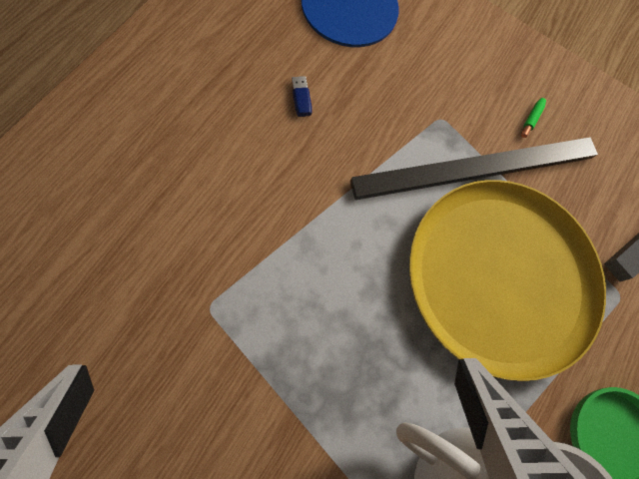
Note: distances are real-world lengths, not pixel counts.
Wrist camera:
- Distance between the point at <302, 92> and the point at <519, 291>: 23.7 cm
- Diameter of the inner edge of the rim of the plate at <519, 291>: 15.3 cm
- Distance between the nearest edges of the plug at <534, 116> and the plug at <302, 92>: 18.4 cm
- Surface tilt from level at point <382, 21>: 0°
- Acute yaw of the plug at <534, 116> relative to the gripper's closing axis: 57°
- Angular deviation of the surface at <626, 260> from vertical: 89°
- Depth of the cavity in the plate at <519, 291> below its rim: 1.1 cm
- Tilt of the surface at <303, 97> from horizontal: 1°
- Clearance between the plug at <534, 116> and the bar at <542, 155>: 1.2 cm
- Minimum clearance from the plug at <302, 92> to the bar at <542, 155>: 6.6 cm
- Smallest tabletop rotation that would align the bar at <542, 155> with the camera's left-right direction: 13°
